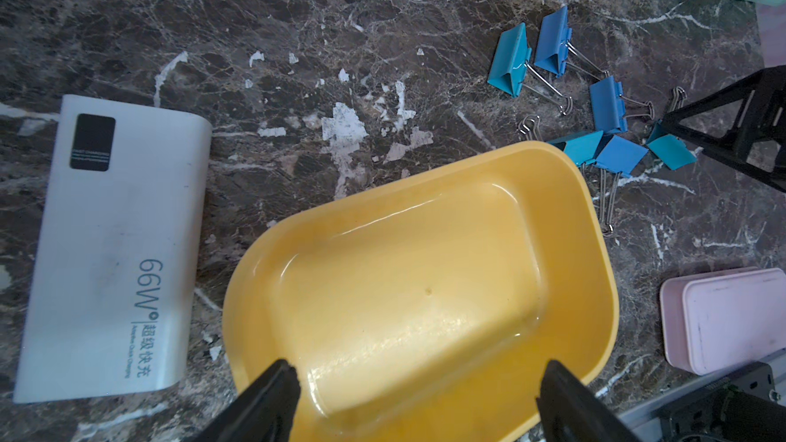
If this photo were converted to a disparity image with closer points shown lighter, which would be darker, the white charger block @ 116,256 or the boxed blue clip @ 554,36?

The boxed blue clip

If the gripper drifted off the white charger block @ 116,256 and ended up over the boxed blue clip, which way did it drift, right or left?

Right

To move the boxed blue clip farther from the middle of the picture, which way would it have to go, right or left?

Right

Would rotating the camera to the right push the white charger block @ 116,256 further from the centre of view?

Yes

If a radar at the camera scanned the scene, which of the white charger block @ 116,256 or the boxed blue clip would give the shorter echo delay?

The white charger block

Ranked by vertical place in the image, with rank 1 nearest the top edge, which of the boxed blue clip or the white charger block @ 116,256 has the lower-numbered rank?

The boxed blue clip

